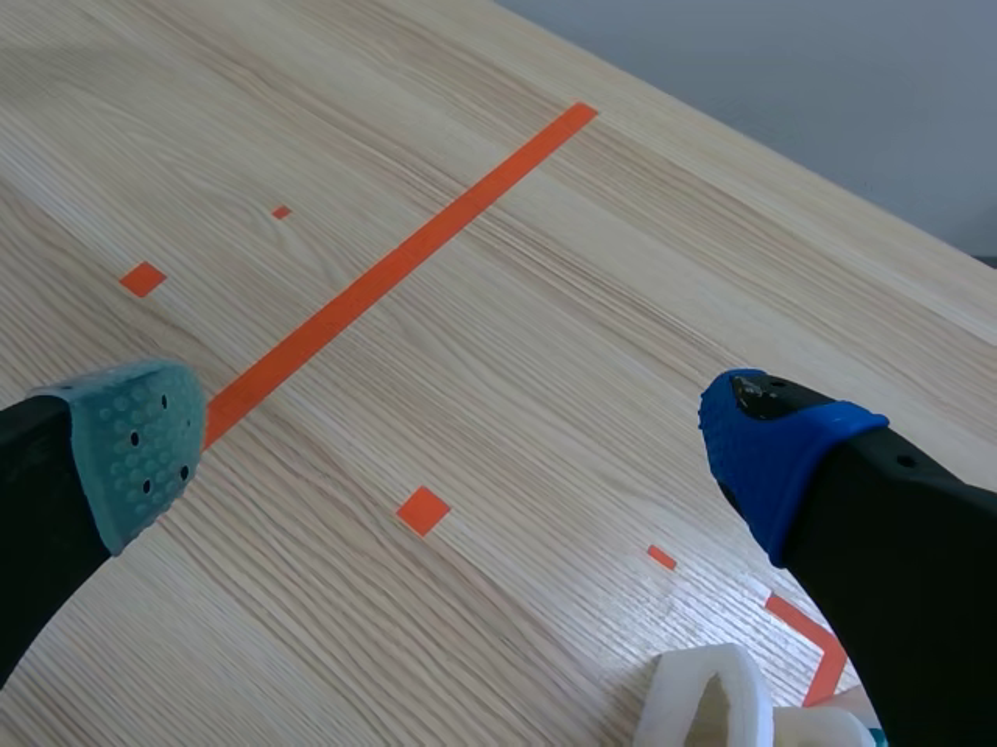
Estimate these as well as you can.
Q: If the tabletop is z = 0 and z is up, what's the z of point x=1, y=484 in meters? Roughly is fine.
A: approximately 0.22 m
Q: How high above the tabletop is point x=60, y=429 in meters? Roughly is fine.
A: approximately 0.22 m
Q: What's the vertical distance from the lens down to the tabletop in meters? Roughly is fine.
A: approximately 0.30 m
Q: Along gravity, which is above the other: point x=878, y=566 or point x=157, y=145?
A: point x=878, y=566
